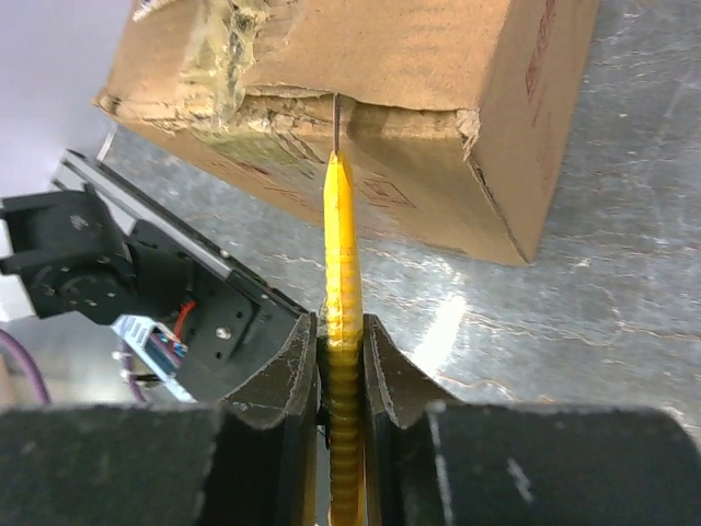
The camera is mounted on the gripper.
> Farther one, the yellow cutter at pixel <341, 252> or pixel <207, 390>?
Pixel <207, 390>.
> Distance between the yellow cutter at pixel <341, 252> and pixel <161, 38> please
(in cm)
Roughly 14.1 centimetres.
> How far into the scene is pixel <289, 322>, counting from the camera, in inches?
Roughly 13.9 inches.
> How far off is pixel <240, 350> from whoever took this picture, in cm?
Roughly 36.9 centimetres.
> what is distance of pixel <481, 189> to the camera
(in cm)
Roughly 14.9 centimetres.
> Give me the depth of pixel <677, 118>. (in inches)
Roughly 9.9 inches.
